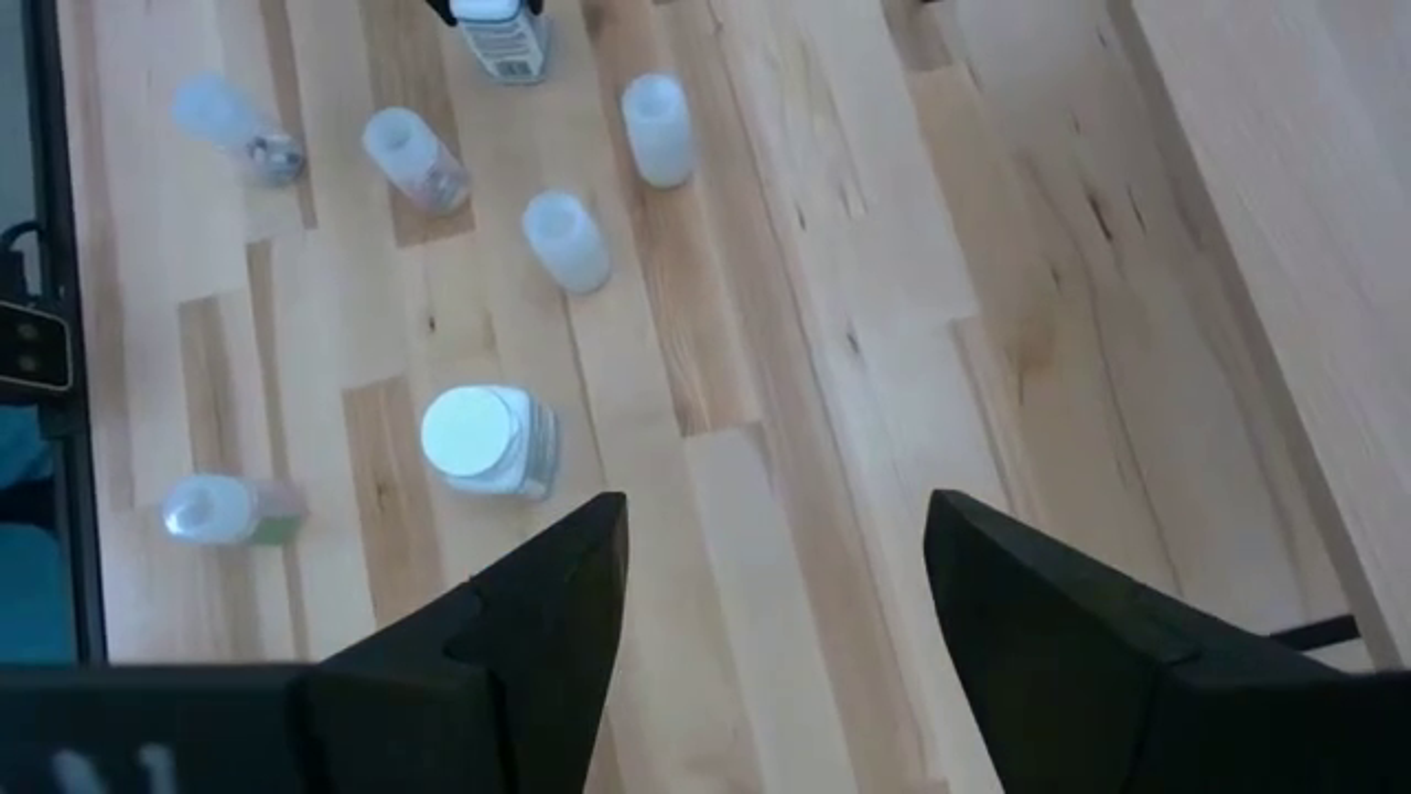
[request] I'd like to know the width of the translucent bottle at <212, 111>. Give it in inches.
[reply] Roughly 1.1 in.
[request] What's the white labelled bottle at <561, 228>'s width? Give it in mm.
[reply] Close to 32 mm.
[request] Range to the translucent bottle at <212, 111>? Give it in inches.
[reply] Around 14.3 in.
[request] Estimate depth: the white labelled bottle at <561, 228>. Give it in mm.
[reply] 342 mm or so.
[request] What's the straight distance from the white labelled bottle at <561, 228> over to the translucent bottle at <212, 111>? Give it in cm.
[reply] They're about 19.6 cm apart.
